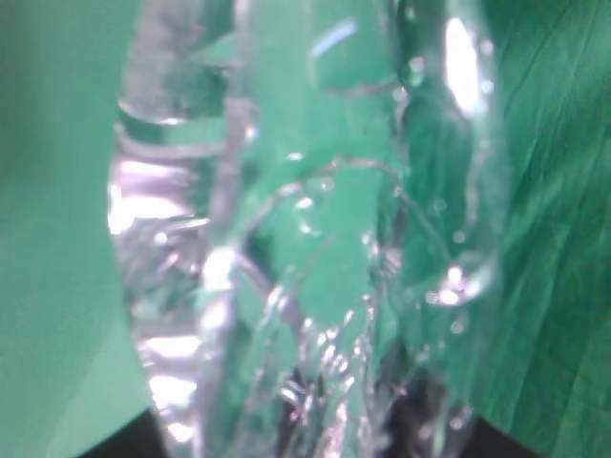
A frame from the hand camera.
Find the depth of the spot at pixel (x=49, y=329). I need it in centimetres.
18.8 centimetres.
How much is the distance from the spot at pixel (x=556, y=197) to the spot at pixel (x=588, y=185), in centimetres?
My estimate is 2.3 centimetres.
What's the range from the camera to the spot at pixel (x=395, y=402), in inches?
The camera is 3.2 inches from the spot at pixel (x=395, y=402).
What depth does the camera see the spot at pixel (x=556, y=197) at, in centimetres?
Depth: 35.6 centimetres.
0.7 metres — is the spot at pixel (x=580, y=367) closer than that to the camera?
Yes
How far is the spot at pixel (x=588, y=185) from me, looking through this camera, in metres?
Estimated at 0.347 metres.
